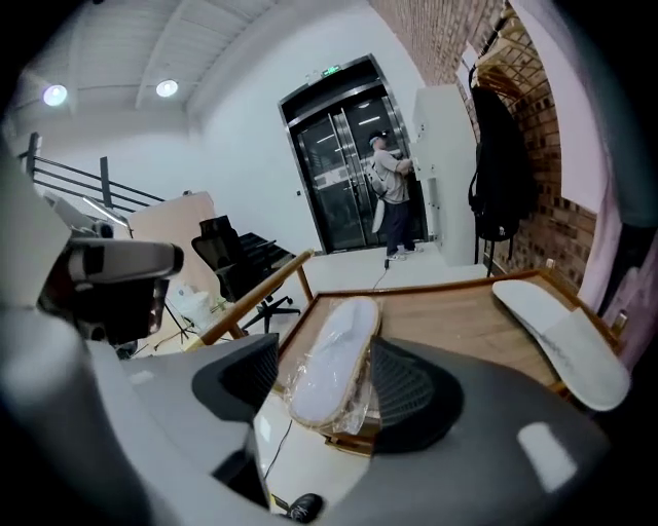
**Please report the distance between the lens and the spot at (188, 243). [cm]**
183.5 centimetres

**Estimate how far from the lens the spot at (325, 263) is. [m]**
2.857 metres

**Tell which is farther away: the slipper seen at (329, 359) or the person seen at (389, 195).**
the person

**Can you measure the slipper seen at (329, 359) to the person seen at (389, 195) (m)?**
1.944 metres

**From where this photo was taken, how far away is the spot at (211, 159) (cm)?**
321.9 centimetres

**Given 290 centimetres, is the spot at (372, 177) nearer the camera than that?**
yes

